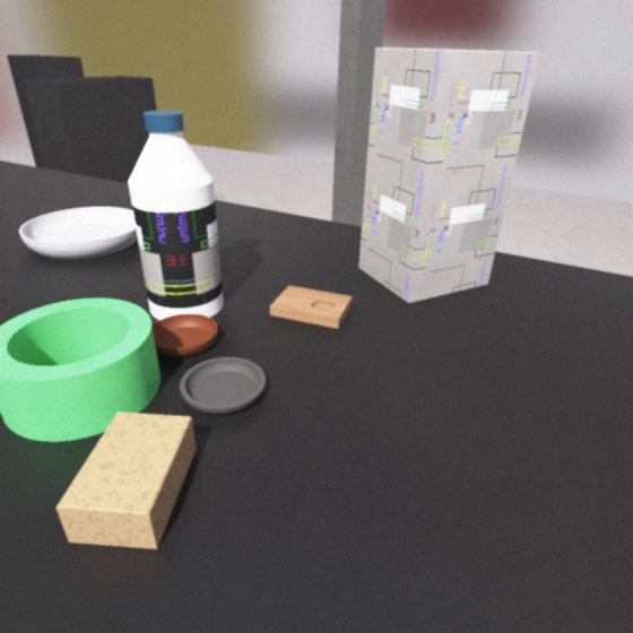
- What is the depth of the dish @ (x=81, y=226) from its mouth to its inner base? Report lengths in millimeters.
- About 21 mm
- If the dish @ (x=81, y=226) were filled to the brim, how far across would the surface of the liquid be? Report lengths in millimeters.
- About 137 mm
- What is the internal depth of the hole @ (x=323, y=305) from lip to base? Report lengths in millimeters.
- About 5 mm
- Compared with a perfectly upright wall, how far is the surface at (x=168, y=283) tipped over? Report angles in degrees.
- About 0°
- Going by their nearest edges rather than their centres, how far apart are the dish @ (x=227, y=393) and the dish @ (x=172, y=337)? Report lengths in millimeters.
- About 19 mm
